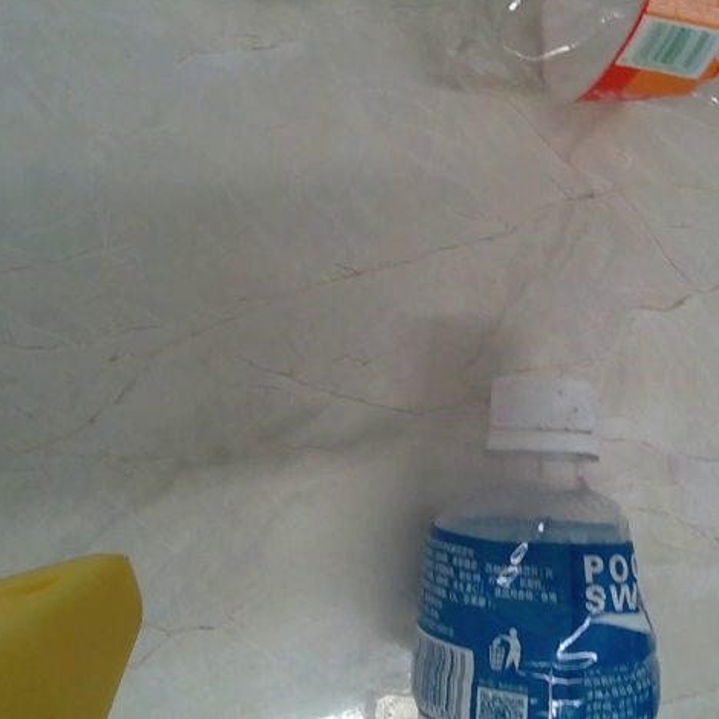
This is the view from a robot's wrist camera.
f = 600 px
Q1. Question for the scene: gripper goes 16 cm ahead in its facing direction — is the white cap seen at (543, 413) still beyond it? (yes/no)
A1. no

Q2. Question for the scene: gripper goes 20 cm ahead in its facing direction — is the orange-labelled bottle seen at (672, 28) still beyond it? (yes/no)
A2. no

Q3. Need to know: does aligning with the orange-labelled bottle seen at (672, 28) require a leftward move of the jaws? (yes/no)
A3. no

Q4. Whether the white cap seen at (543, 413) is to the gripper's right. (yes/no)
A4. yes

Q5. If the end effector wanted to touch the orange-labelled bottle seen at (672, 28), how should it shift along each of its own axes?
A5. 7.1 cm to the right, 8.3 cm up, 13.6 cm forward

